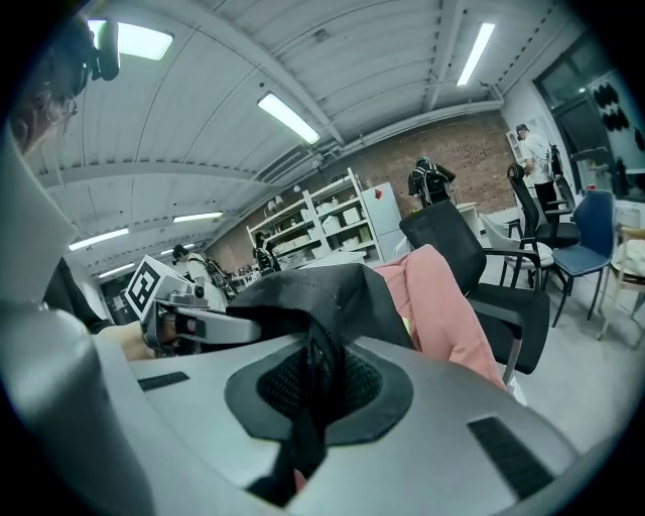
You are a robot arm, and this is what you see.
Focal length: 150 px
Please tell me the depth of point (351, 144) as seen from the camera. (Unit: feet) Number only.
8.9
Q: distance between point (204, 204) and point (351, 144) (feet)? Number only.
12.9
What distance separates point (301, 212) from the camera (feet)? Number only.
11.0
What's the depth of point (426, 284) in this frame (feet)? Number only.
1.4
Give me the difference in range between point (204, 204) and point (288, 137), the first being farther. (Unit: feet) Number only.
3.1
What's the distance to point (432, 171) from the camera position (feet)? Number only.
5.1
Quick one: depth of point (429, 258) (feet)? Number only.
1.5
